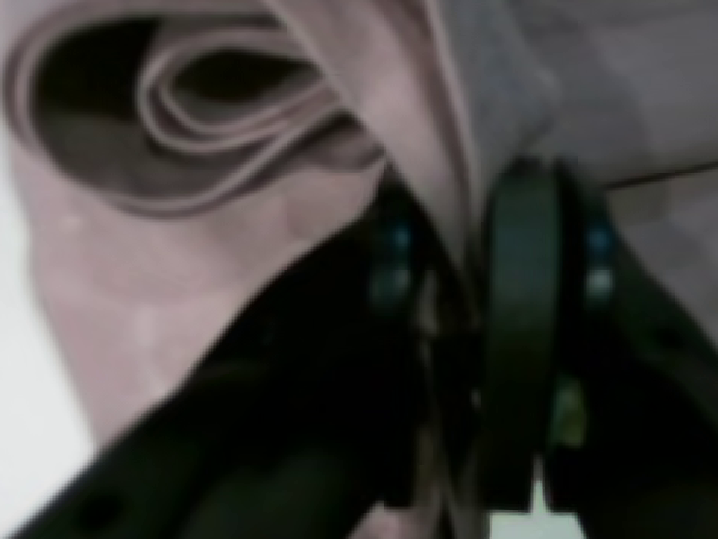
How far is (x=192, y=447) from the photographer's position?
75mm

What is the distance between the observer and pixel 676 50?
0.17m

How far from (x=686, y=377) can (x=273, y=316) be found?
44mm

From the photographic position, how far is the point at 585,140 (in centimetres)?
17.1

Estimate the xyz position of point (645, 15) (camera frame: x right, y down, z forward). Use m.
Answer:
(0.063, -0.055, 0.171)

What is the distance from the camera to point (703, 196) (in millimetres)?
176

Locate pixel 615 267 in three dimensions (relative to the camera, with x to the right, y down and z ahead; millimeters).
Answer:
(30, 0, 92)

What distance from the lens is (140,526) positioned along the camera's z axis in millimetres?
67

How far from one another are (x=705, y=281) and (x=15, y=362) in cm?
18.0

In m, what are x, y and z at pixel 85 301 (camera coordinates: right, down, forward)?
(-0.068, 0.008, 0.226)

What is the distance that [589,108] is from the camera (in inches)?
6.73

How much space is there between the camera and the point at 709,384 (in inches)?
2.95

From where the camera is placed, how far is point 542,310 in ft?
0.29

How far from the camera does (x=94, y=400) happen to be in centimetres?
23.1
